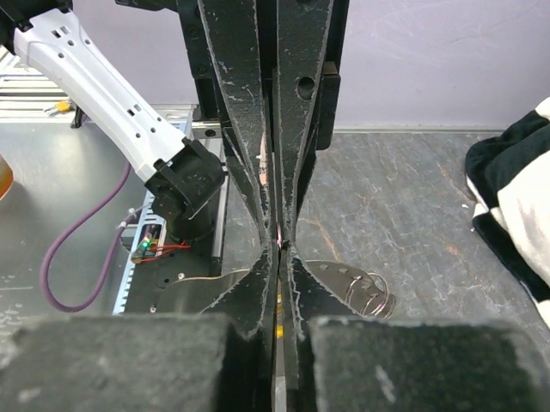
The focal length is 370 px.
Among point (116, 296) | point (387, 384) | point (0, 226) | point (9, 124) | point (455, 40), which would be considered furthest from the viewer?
point (9, 124)

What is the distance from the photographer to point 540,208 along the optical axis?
0.47 m

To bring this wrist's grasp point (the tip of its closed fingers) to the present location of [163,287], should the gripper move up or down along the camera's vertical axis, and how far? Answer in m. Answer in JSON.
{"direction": "down", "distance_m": 0.089}

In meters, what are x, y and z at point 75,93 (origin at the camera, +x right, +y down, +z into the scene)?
(-0.216, -0.121, 0.405)

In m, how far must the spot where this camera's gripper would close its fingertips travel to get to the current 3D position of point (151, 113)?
0.34

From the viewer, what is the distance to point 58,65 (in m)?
0.39

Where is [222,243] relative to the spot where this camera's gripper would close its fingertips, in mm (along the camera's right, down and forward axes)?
(-78, 37, 389)

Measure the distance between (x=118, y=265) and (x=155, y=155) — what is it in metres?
0.19

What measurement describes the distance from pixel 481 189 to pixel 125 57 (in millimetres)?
660

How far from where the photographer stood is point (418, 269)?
1.679 ft

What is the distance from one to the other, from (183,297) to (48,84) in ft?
2.00

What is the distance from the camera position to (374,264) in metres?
0.52

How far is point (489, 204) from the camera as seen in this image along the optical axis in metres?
0.55

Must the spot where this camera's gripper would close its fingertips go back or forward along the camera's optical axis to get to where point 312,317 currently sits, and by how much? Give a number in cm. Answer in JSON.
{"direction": "back", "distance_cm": 7.3}

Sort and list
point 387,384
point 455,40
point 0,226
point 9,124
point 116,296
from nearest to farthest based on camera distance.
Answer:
point 387,384 → point 116,296 → point 0,226 → point 455,40 → point 9,124

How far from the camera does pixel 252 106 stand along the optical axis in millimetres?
151

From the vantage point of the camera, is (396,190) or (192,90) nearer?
(396,190)

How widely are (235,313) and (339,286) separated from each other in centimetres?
42.7

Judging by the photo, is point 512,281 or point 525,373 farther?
point 512,281

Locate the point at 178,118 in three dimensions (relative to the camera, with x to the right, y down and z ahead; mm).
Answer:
(-189, -172, 733)

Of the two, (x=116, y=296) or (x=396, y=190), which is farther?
(x=396, y=190)

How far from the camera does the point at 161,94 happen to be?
750 mm

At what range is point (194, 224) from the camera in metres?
0.50

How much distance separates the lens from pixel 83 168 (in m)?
0.63

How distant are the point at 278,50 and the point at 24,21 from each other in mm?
359

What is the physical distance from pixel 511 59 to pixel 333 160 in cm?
38.9

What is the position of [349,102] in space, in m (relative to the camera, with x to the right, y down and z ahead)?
(0.151, -0.210, 0.750)
